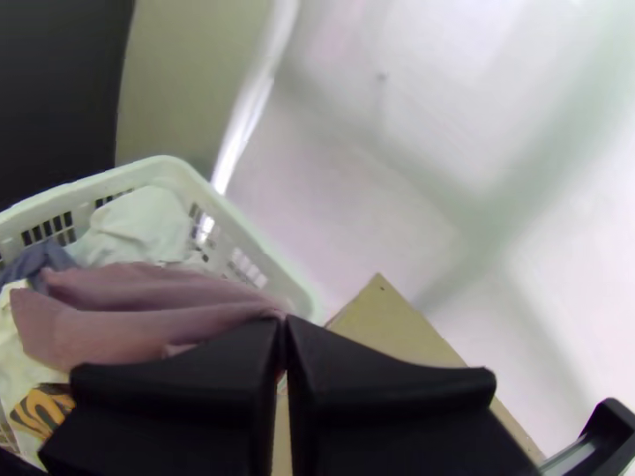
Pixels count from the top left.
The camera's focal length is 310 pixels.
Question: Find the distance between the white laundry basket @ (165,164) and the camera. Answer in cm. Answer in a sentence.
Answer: From where the picture was taken, the white laundry basket @ (165,164) is about 49.7 cm away.

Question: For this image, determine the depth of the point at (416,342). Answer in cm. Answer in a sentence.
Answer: Measured from the camera, the point at (416,342) is 48.1 cm away.

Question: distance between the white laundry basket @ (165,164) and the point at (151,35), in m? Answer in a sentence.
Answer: A straight line from the white laundry basket @ (165,164) to the point at (151,35) would be 0.489 m long.

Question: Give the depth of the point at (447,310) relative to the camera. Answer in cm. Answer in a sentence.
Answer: The distance between the lens and the point at (447,310) is 58.0 cm.

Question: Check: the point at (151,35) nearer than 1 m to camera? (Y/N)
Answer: Y.

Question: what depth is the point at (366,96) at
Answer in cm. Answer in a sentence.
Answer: The range from the camera to the point at (366,96) is 47.7 cm.

